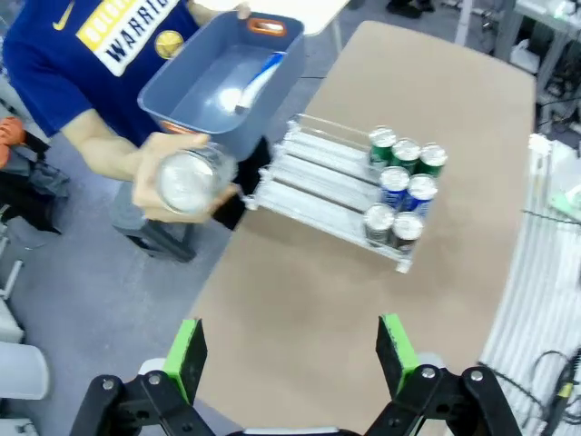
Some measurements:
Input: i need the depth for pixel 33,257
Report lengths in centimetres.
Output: About 195.4 cm
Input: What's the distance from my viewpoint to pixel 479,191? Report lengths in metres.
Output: About 0.666 m
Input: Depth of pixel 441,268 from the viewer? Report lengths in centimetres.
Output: About 62.7 cm
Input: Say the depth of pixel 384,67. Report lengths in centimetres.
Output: About 83.8 cm
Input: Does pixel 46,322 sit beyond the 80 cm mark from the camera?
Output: Yes
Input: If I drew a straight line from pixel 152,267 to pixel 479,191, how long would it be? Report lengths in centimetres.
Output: About 166.7 cm
